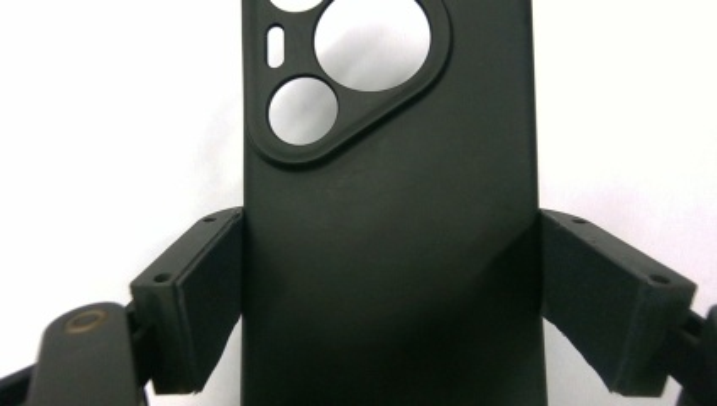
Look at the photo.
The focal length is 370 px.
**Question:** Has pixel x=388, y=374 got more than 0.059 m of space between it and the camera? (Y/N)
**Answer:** Y

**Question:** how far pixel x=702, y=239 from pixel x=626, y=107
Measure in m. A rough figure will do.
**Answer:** Just about 0.05 m.

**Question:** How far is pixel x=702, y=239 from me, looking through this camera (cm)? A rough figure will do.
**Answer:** It's roughly 13 cm from the lens.

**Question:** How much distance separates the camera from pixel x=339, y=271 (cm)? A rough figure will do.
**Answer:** It's 8 cm away.

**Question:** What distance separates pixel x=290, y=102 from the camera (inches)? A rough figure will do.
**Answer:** I'd say 6 in.

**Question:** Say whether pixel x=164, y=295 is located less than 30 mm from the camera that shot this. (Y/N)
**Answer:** N

